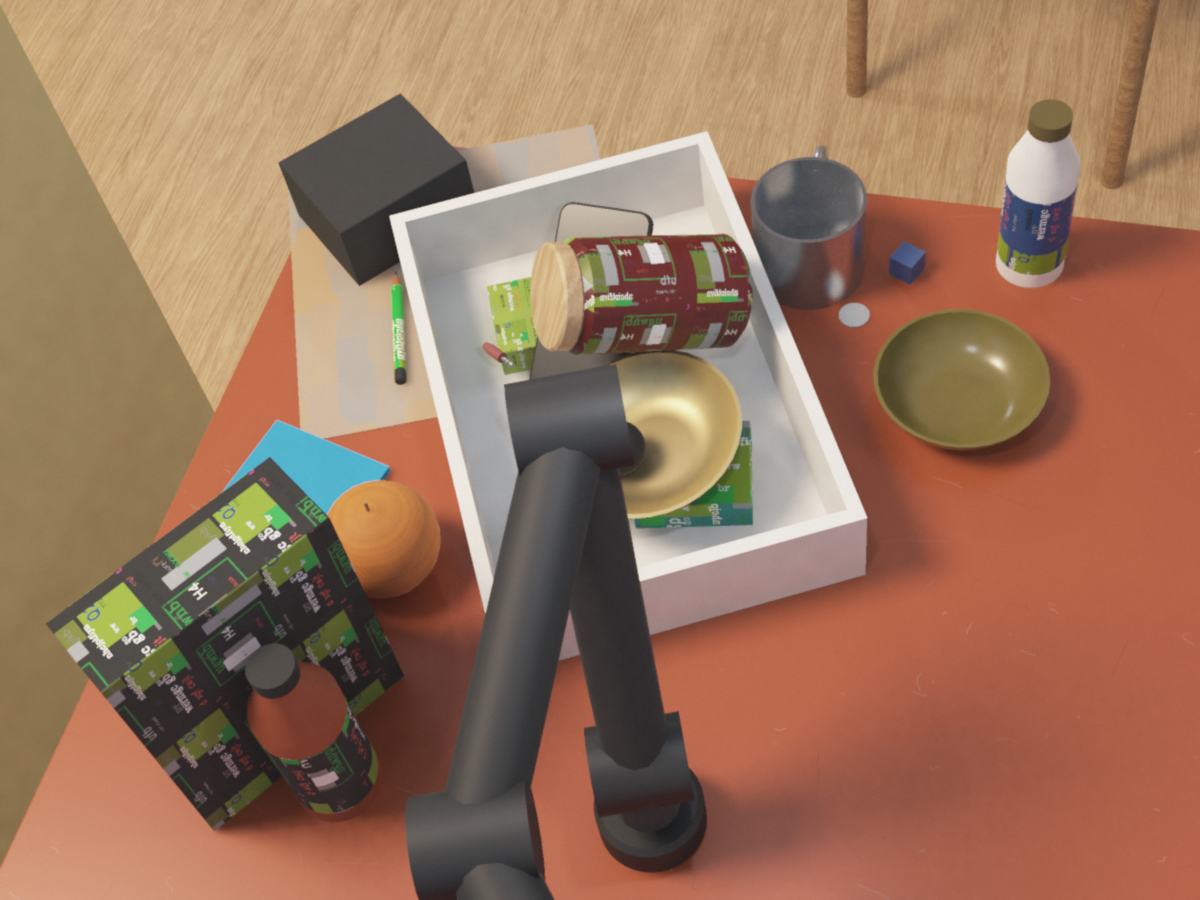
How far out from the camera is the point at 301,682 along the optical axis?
0.998m

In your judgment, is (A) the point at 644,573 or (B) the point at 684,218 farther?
(B) the point at 684,218

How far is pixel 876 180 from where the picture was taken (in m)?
2.250

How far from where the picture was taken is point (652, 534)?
1.199m

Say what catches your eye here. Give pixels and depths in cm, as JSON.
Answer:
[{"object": "mug", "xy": [809, 214], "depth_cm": 133.7}, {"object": "plug", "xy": [497, 354], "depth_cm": 126.4}]

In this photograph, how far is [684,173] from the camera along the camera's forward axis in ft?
4.386

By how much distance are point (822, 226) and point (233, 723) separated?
2.023ft

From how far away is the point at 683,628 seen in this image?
45.59 inches

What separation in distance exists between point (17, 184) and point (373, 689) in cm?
68.4

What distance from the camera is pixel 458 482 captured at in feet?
3.797

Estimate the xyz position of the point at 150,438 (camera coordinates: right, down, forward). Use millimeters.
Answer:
(-497, -13, 1842)

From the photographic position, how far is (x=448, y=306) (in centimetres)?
134.4

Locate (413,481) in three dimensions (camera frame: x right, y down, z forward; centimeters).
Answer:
(-14.1, 2.4, 125.5)

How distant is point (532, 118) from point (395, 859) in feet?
4.938

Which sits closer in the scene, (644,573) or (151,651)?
(151,651)

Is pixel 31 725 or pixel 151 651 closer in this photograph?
pixel 151 651

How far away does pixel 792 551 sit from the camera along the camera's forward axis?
1.114m

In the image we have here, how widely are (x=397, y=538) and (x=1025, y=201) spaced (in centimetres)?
51.7
